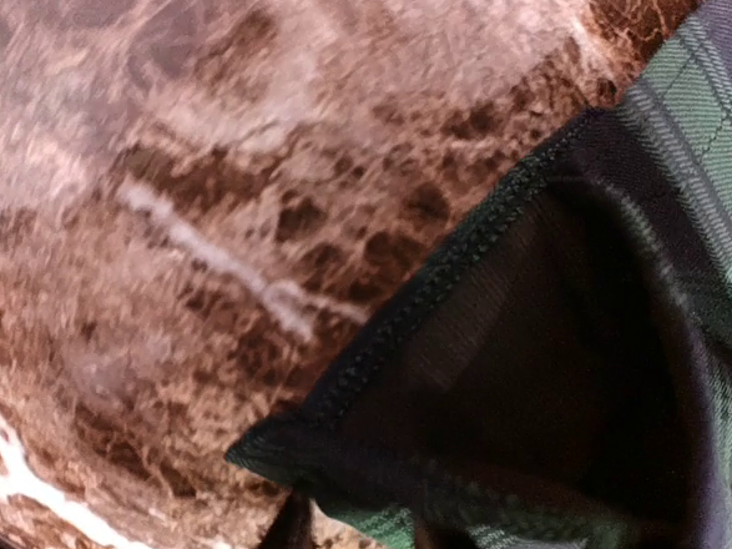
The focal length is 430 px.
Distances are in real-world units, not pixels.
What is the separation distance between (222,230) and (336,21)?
0.045 metres

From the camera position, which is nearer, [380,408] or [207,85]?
[207,85]

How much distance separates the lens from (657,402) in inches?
3.76

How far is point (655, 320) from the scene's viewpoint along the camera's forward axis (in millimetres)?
92

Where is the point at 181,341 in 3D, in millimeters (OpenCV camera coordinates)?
(-36, 13, 78)

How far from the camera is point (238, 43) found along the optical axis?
6.7 cm

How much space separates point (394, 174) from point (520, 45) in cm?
4.2

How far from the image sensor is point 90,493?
0.266 ft

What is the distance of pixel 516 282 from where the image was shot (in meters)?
0.090

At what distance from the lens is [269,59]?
0.070 meters

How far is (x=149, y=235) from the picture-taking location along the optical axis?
0.236ft

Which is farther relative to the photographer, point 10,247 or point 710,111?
point 710,111

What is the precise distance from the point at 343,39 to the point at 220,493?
102mm

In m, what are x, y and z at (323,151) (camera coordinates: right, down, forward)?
(-0.008, -0.023, 0.076)

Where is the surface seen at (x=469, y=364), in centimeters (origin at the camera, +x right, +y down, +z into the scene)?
(2.3, 2.0, 9.1)

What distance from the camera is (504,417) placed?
0.310 feet

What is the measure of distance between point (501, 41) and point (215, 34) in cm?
5.8

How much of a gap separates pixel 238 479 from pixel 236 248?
5.4 centimetres

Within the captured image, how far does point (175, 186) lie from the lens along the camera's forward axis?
0.071m

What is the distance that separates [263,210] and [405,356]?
4.1 centimetres
